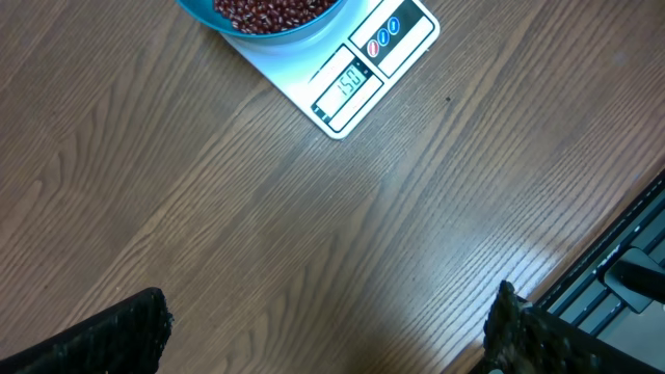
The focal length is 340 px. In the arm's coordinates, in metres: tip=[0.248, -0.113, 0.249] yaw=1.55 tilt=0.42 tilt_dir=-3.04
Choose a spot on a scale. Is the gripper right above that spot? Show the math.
Scale: at (336, 71)
Where the gripper would land: (345, 211)
Error right in the image ≈ -0.010 m
Error up in the image ≈ 0.140 m
Image right, in the arm's axes = (cos(yaw), sin(yaw)) = (cos(1.55), sin(1.55)) = (0.021, 1.000)
Image up, in the arm's axes = (-sin(yaw), cos(yaw)) = (-1.000, 0.021)
Move = error right × image right + error up × image up = -0.010 × (0.021, 1.000) + 0.140 × (-1.000, 0.021) = (-0.140, -0.007) m
Target = tip + move = (0.248, -0.113) + (-0.140, -0.007) = (0.108, -0.120) m
Length of the move = √((-0.140)² + (-0.007)²) = 0.140 m
Lined up (within 0.02 m)? 0.140 ≥ 0.02, so no
